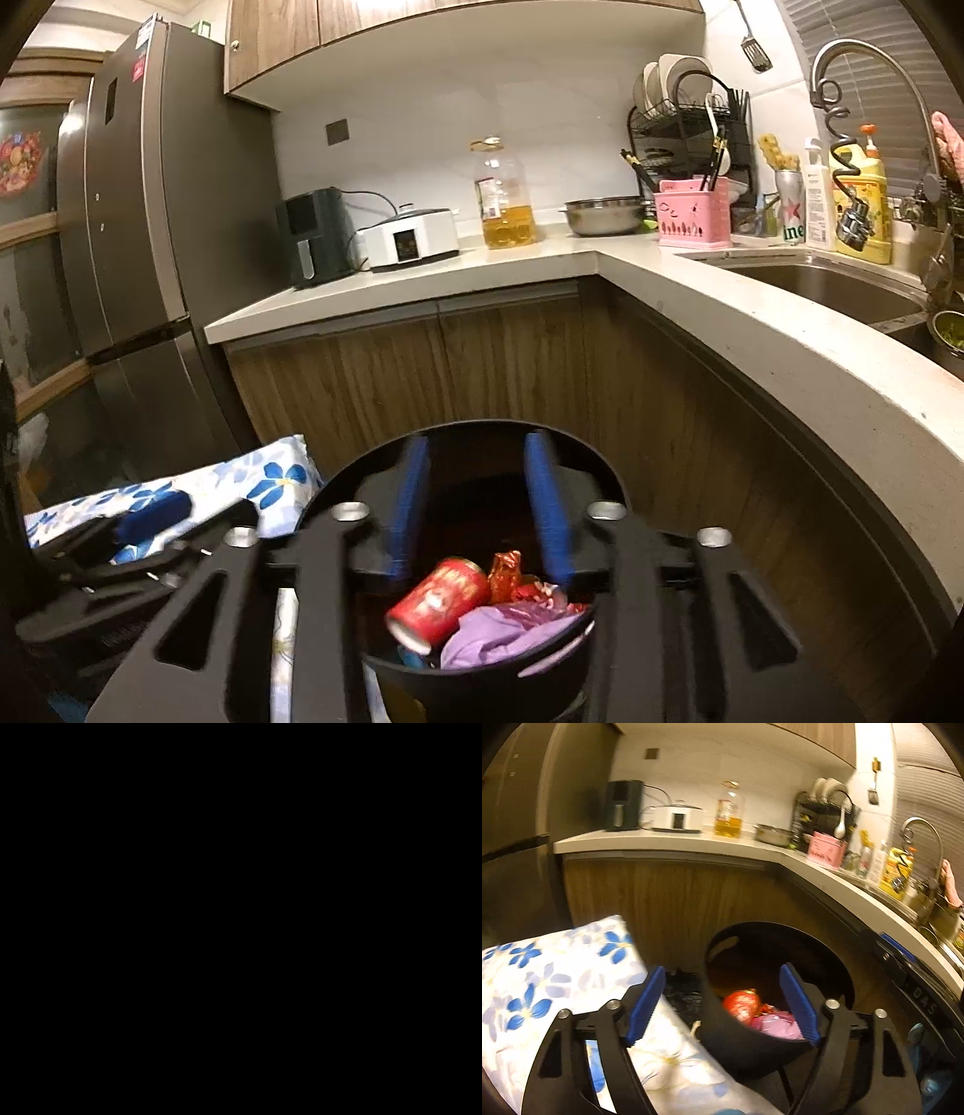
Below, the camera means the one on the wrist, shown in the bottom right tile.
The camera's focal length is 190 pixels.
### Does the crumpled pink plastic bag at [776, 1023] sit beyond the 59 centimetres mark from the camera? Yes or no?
no

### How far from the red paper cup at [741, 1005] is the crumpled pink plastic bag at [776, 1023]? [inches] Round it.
I'd say 3 inches.

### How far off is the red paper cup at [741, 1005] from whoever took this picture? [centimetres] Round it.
29 centimetres.

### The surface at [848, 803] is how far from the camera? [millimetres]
It's roughly 768 millimetres from the lens.

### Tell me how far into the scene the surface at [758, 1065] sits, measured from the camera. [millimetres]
Somewhere near 186 millimetres.

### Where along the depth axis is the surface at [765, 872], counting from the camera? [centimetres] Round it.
75 centimetres, roughly.

